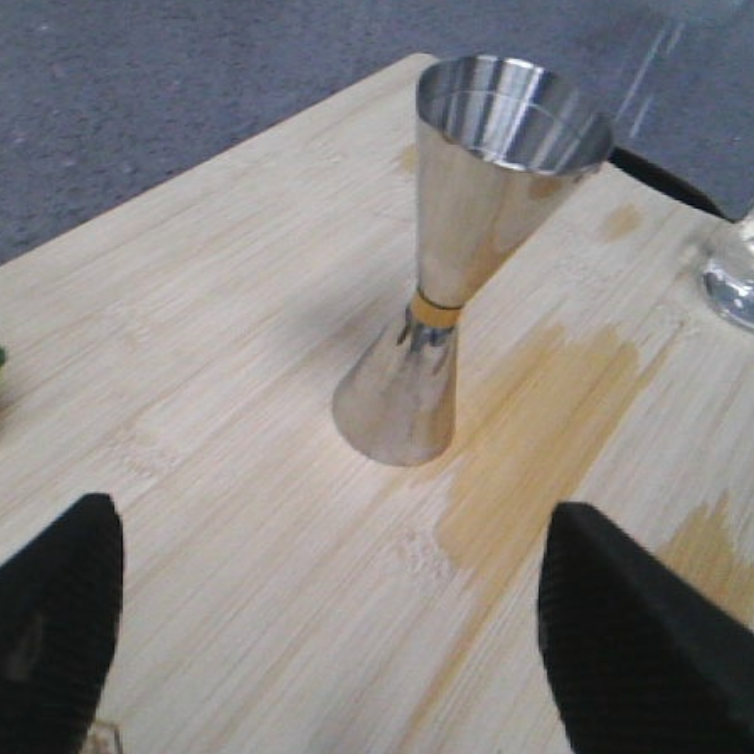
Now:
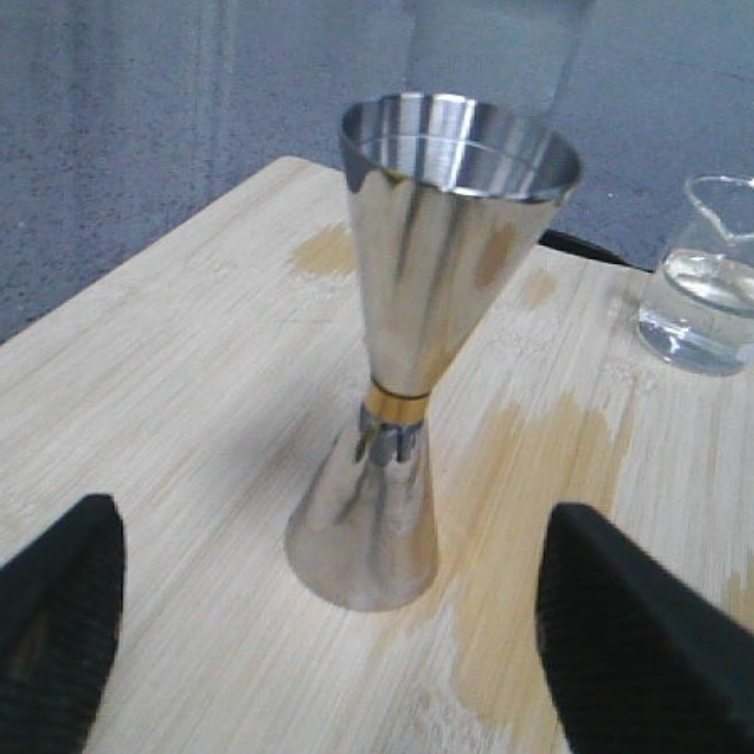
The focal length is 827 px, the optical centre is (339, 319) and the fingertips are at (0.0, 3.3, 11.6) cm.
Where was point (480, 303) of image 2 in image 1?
[509, 250]
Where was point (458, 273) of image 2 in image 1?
[492, 225]
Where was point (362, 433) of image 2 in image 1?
[404, 327]
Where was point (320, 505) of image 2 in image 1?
[364, 375]
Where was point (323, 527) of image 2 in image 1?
[364, 393]
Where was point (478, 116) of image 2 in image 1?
[542, 83]
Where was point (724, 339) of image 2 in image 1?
out of view
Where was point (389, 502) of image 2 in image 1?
[417, 385]
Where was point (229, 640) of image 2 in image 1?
[275, 458]
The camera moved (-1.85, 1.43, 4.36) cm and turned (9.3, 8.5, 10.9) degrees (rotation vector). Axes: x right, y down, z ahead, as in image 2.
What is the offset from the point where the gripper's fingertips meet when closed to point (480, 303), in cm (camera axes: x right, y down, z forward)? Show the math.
In image 1: (509, 250)
Lens distortion: small
Without the rotation = (509, 250) rotated by (-9.3, -8.5, -10.9) degrees = (381, 365)
Parallax in x = 381 − 480 = -99 px
Pixels from centre = 381 − 339 = 42 px
Depth = (focal length × move right − pixels from centre × move ahead) ÷ parallax = (827 × (-1.85) − 42 × 4.36) ÷ (-99) = (-1529.95 − 183.12) ÷ (-99) = -1713.07 ÷ (-99) = 17.3 cm
Right of the camera = (x − centre x) × depth ÷ focal length = (480 − 339) × 17.3 ÷ 827 = 2.9 cm
Down from the camera = (y − centre y) × depth ÷ focal length = (303 − 319) × 17.3 ÷ 827 = -0.3 cm
From the fingertips = (right, down, depth) − fingertips = (2.9, -0.3, 17.3) − (0.0, 3.3, 11.6) = (2.9, -3.6, 5.7) cm
Would closing now pinch that exact spot? no
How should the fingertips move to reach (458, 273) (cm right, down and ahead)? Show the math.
In image 1: (492, 225)
Lens distortion: small
Without the rotation = (492, 225) rotated by (-9.3, -8.5, -10.9) degrees = (360, 344)
Parallax in x = 360 − 458 = -98 px
Pixels from centre = 360 − 339 = 21 px
Depth = (focal length × move right − pixels from centre × move ahead) ÷ parallax = (827 × (-1.85) − 21 × 4.36) ÷ (-98) = (-1529.95 − 91.56) ÷ (-98) = -1621.51 ÷ (-98) = 16.5 cm
Right of the camera = (x − centre x) × depth ÷ focal length = (458 − 339) × 16.5 ÷ 827 = 2.4 cm
Down from the camera = (y − centre y) × depth ÷ focal length = (273 − 319) × 16.5 ÷ 827 = -0.9 cm
From the fingertips = (right, down, depth) − fingertips = (2.4, -0.9, 16.5) − (0.0, 3.3, 11.6) = (2.4, -4.2, 4.9) cm
Would closing now pinch that exact spot? no
